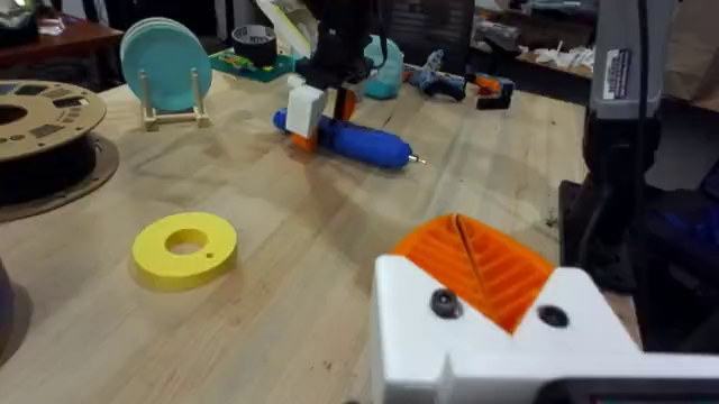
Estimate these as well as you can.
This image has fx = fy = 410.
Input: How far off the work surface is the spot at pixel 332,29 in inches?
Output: Relative to the work surface, the height of the spot at pixel 332,29 is 6.6 in.
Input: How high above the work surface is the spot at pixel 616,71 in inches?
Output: Measured up from the work surface, the spot at pixel 616,71 is at 7.4 in.
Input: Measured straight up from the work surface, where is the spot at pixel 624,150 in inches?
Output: Measured up from the work surface, the spot at pixel 624,150 is at 4.9 in.
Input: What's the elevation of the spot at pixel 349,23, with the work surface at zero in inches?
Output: Measured up from the work surface, the spot at pixel 349,23 is at 7.0 in.
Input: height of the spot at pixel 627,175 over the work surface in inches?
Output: Relative to the work surface, the height of the spot at pixel 627,175 is 3.9 in.
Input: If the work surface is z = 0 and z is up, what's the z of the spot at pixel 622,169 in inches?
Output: Relative to the work surface, the height of the spot at pixel 622,169 is 4.1 in.
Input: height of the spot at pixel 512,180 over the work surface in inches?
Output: Measured up from the work surface, the spot at pixel 512,180 is at 0.0 in.
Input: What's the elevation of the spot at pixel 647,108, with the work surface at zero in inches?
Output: The spot at pixel 647,108 is 6.5 in above the work surface.
